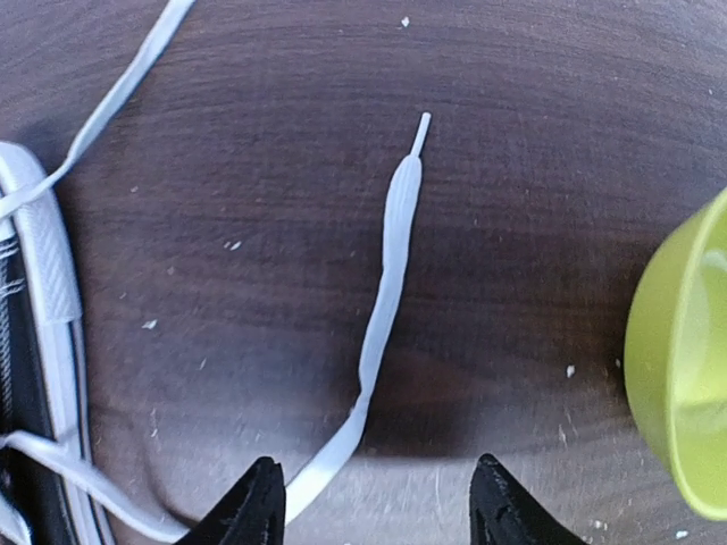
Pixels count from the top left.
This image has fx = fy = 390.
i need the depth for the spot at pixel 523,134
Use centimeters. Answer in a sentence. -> The spot at pixel 523,134 sits 13.1 centimeters from the camera.
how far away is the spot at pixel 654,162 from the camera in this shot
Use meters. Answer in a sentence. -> The distance from the camera to the spot at pixel 654,162 is 0.128 meters.
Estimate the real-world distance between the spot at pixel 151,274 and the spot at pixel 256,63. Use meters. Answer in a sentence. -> The spot at pixel 256,63 lies at a distance from the spot at pixel 151,274 of about 0.095 meters.
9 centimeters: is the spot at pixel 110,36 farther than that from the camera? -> Yes
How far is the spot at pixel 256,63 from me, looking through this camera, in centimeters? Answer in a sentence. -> From the viewpoint of this photo, the spot at pixel 256,63 is 13.8 centimeters away.
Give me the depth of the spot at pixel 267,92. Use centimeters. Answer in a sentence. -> Relative to the camera, the spot at pixel 267,92 sits at a depth of 13.7 centimeters.
